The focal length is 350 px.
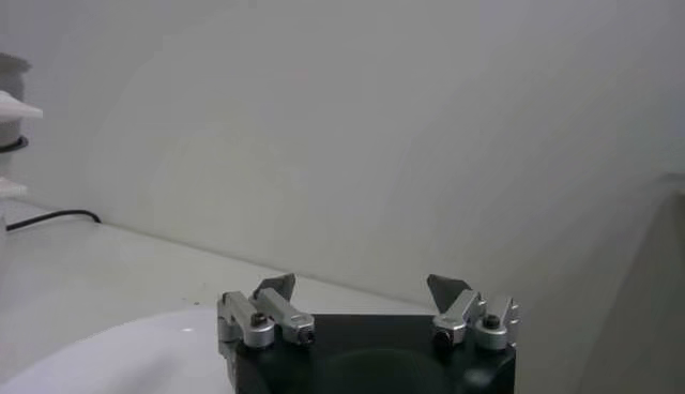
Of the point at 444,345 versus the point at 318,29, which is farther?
the point at 318,29

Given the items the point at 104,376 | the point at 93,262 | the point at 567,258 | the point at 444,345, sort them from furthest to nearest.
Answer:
the point at 567,258 > the point at 93,262 > the point at 104,376 > the point at 444,345

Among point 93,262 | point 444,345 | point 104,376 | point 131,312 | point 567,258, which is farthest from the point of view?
point 567,258

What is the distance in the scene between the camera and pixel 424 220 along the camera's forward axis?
0.519m

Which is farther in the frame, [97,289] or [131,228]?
[131,228]

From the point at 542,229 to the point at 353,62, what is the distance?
36.2 centimetres

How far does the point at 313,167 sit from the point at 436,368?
412mm

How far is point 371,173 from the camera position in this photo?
51.1 cm

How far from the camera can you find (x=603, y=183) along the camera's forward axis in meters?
0.490

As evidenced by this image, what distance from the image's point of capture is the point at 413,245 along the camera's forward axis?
528 mm

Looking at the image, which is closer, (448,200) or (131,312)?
(131,312)

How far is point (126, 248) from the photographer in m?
0.497

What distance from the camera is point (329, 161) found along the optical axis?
513 millimetres

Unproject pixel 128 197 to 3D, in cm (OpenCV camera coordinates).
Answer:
(-34.4, -0.2, 55.0)

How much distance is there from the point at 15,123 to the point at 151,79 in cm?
25.1

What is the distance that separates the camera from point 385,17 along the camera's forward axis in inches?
18.51

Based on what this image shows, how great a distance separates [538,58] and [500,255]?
0.914 ft

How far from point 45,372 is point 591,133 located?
0.629 metres

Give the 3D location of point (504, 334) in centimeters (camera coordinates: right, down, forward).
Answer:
(6.6, 5.7, 14.5)

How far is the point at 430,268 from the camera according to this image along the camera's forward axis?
0.533m

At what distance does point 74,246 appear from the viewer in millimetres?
465

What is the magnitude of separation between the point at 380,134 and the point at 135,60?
1.255ft

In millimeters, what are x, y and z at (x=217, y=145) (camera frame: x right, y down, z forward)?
(-193, -80, 524)
